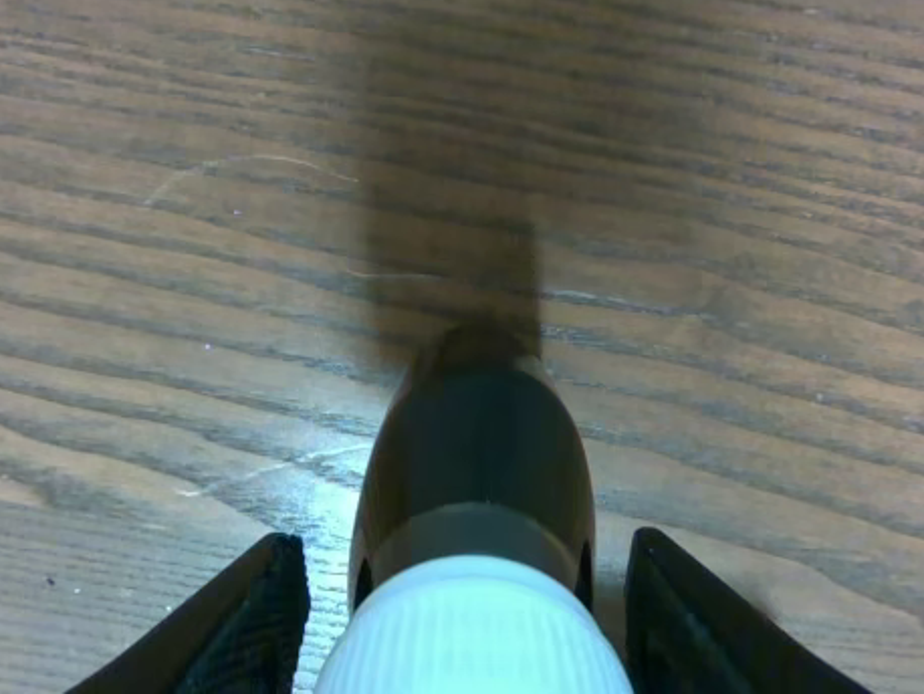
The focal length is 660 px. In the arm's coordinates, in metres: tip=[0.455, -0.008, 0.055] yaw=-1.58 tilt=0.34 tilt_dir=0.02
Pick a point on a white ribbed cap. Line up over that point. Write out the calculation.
White ribbed cap: pixel (473, 626)
Spot straight below the gripper: (446, 442)
Error right in the image ≈ 0.003 m
Error up in the image ≈ 0.011 m (measured parallel to the ground, though from here the point appears below the landing spot)
Image right, in the arm's axes = (cos(yaw), sin(yaw)) = (cos(-1.58), sin(-1.58)) = (-0.009, -1.000)
Image up, in the arm's axes = (-sin(yaw), cos(yaw)) = (1.000, -0.009)
Move = error right × image right + error up × image up = 0.003 × (-0.009, -1.000) + 0.011 × (1.000, -0.009) = (0.011, -0.003) m
New position = tip + move = (0.455, -0.008) + (0.011, -0.003) = (0.466, -0.011) m
Distance to move = √(0.011² + (-0.003)²) = 0.011 m
Lined up already (within 0.02 m)? 0.011 < 0.02, so yes
